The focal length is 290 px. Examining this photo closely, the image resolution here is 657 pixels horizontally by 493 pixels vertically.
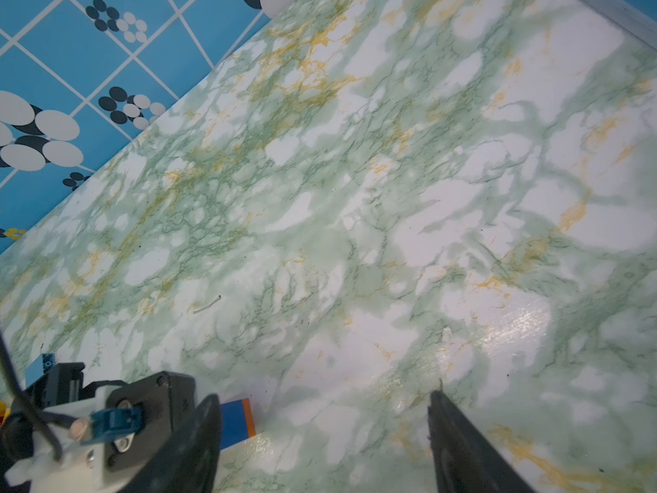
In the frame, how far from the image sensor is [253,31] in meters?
0.49

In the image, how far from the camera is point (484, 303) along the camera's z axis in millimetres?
236

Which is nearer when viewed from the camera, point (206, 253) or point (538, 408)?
point (538, 408)

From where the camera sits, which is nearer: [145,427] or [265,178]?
[145,427]

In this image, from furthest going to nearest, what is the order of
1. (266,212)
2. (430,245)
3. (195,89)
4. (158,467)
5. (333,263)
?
1. (195,89)
2. (266,212)
3. (333,263)
4. (430,245)
5. (158,467)

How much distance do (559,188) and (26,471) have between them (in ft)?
1.25

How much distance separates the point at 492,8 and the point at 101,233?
0.58 meters

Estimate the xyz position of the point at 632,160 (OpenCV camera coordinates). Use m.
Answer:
(0.230, -0.061, 0.230)

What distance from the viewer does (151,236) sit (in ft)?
1.30

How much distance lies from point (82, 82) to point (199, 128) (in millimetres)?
221

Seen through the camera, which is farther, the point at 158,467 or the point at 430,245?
the point at 430,245

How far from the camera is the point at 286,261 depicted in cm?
30.9

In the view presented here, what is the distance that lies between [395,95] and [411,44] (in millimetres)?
65

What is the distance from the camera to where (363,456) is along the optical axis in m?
0.23

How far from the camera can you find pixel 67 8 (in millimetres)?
380

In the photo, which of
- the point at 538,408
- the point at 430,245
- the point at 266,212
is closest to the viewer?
the point at 538,408

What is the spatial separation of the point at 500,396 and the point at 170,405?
0.706ft

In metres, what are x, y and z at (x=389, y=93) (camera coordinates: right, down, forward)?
(0.067, -0.159, 0.326)

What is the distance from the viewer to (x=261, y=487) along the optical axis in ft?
0.83

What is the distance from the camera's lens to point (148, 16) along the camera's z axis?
423 mm

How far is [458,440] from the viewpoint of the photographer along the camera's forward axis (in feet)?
0.27

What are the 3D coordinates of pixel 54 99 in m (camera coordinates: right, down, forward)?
(-0.442, -0.222, 0.451)

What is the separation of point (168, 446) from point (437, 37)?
397mm
